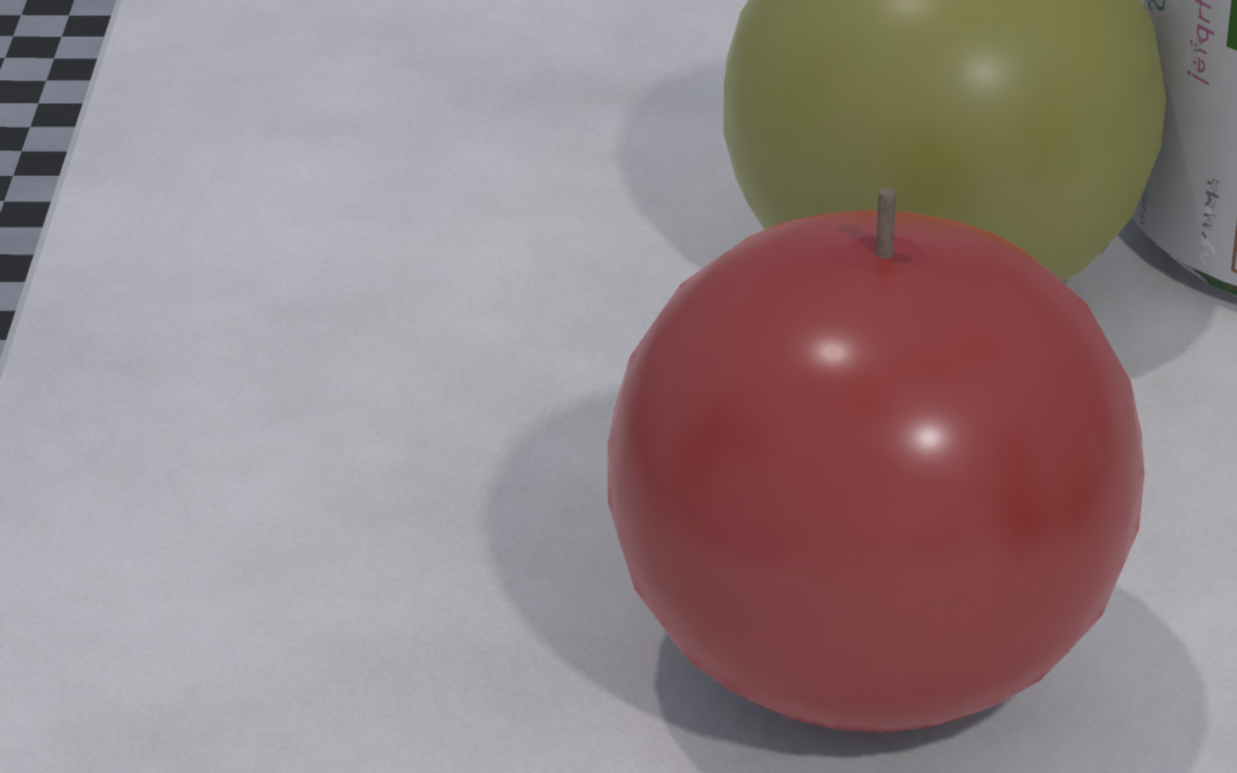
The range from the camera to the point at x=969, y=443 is 17.6 inches.
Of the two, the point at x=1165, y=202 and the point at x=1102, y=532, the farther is the point at x=1165, y=202.
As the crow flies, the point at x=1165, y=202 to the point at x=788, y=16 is 3.3 inches.
